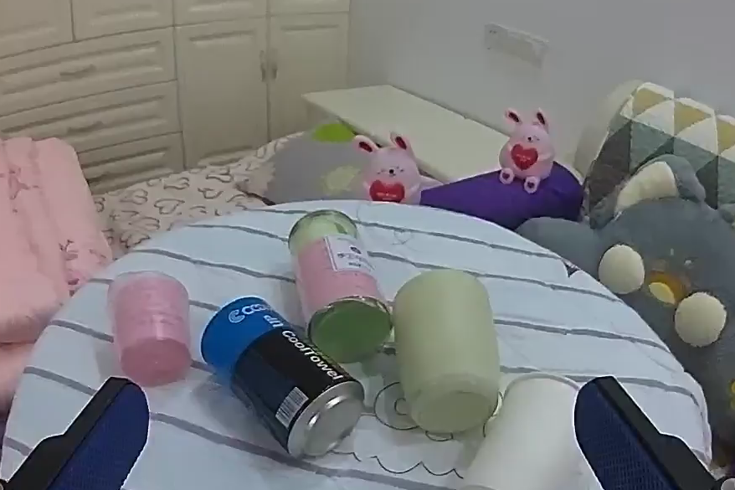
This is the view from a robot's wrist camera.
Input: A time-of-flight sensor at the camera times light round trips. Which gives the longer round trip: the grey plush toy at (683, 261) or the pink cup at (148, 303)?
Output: The grey plush toy.
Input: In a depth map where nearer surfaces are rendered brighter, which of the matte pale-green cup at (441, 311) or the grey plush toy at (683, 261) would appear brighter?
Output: The matte pale-green cup.
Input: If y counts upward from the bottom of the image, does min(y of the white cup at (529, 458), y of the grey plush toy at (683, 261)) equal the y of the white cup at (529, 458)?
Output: Yes.
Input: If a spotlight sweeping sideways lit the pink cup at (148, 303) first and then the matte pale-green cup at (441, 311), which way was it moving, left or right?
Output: Right.
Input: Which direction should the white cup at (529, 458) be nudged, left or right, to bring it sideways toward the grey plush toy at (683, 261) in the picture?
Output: Right.
